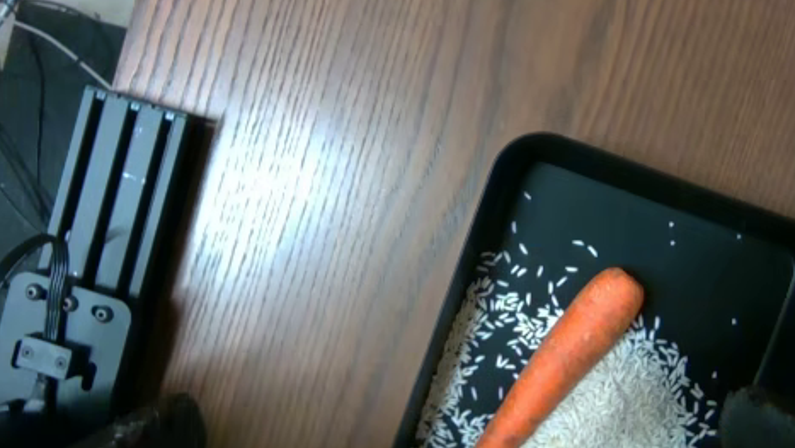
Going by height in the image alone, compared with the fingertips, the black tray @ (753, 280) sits higher.
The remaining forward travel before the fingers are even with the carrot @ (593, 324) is 16 cm.
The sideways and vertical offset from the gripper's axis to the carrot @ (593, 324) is 7 cm right and 9 cm down.
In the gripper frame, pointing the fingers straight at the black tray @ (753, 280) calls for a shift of 16 cm right and 9 cm down.
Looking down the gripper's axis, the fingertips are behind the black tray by 18 cm.
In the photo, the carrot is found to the right of the gripper.
